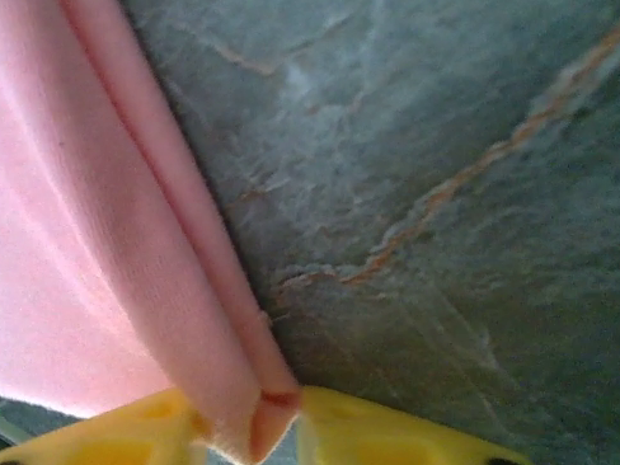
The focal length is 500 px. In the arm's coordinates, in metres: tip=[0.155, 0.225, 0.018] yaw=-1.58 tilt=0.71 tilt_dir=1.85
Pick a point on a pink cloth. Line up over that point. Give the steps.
Pink cloth: pixel (34, 245)
Spot straight below the gripper: (252, 406)
Offset right in the image: about -0.045 m
Offset up in the image: about 0.023 m
Image right, in the arm's axes = (cos(yaw), sin(yaw)) = (cos(-1.58), sin(-1.58)) = (-0.009, -1.000)
Image up, in the arm's axes = (-sin(yaw), cos(yaw)) = (1.000, -0.009)
Move = offset right * image right + offset up * image up = -0.045 * (-0.009, -1.000) + 0.023 * (1.000, -0.009) = (0.023, 0.045) m
Goal = tip + move = (0.155, 0.225) + (0.023, 0.045) = (0.178, 0.270) m
Distance to move = sqrt(0.023^2 + 0.045^2) = 0.051 m
Lined up before moving (within 0.02 m)? 0.051 >= 0.02, so no
